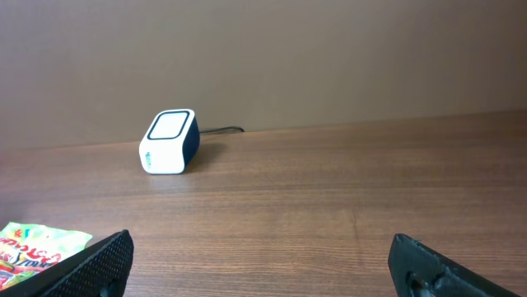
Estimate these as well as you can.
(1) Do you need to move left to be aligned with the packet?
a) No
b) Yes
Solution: b) Yes
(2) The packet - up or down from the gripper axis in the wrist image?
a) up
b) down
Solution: b) down
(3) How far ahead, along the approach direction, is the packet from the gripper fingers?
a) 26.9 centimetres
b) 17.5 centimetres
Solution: b) 17.5 centimetres
